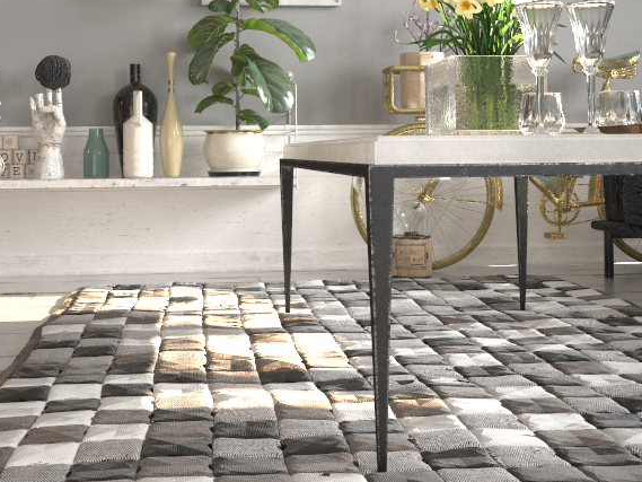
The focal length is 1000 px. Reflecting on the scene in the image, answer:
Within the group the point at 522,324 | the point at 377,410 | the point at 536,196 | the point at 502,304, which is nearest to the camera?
the point at 377,410

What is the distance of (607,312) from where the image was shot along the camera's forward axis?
9.40 feet

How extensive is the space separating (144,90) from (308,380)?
2.10 m

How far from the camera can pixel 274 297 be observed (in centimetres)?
324

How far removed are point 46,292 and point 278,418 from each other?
195 cm

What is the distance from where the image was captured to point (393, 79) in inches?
154

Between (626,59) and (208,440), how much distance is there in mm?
2932

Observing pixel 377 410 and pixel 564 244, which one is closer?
pixel 377 410

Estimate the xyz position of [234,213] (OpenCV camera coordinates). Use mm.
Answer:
(-359, -113, 4124)

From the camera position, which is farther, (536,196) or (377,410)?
(536,196)

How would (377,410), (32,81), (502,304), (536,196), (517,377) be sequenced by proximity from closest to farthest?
(377,410), (517,377), (502,304), (32,81), (536,196)

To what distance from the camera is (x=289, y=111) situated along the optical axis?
4.11 meters

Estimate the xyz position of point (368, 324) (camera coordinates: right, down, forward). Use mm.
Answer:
(127, 223, 2738)

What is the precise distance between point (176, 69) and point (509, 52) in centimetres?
215

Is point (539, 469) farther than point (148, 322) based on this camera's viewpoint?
No

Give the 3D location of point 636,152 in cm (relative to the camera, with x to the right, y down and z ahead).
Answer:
(47, -13, 149)

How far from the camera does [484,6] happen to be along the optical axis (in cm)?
210

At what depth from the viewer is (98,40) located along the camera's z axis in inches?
157

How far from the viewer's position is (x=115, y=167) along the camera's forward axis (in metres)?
4.04

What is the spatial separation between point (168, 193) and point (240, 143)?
453 millimetres

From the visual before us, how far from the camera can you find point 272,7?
4005mm

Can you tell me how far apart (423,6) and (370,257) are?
3.12ft

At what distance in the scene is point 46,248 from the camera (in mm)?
4038
